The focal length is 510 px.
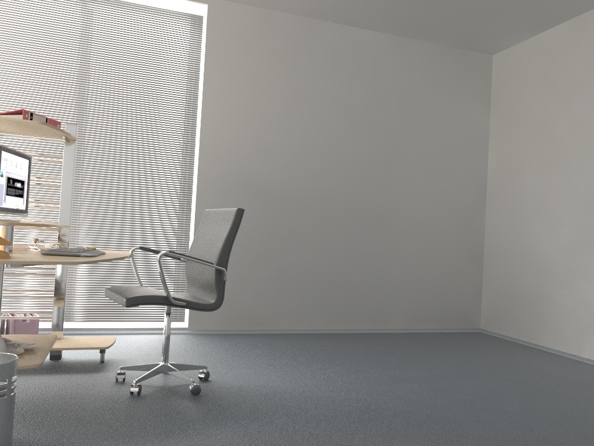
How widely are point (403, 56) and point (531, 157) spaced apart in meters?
1.61

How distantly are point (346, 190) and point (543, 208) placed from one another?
6.05ft

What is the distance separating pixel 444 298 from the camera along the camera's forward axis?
537cm

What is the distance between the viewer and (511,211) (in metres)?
5.19

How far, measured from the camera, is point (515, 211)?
16.9 feet

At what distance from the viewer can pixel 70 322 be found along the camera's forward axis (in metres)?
4.34

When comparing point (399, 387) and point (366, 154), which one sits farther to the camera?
point (366, 154)

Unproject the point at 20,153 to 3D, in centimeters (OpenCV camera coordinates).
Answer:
(-164, -41, 305)

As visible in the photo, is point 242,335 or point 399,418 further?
point 242,335

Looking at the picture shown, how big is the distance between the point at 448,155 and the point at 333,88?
4.71 ft

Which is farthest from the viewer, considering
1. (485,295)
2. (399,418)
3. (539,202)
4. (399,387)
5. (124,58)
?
(485,295)

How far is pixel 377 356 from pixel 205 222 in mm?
1760

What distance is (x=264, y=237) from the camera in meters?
4.75

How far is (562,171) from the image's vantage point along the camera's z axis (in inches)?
182

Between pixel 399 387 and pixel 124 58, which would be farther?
pixel 124 58

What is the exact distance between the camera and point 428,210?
532 centimetres

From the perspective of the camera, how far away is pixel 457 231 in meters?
5.43

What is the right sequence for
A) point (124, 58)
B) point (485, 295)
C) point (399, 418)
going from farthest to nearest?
point (485, 295) → point (124, 58) → point (399, 418)

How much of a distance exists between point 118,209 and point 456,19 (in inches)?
138

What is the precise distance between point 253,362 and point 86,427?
4.83 feet

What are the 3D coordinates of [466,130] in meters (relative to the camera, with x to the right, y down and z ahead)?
(1.81, -0.98, 5.48)

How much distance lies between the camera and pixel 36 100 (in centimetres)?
421

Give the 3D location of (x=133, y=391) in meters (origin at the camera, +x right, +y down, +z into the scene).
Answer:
(-0.87, 0.89, 2.74)
